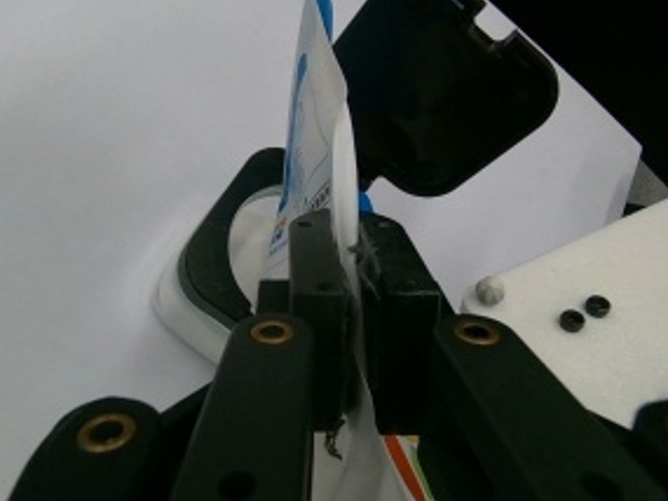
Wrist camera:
[INFO] camera-to-point at (495, 22) distance: 17 inches.
[INFO] pixel of the black-rimmed container: (207, 256)
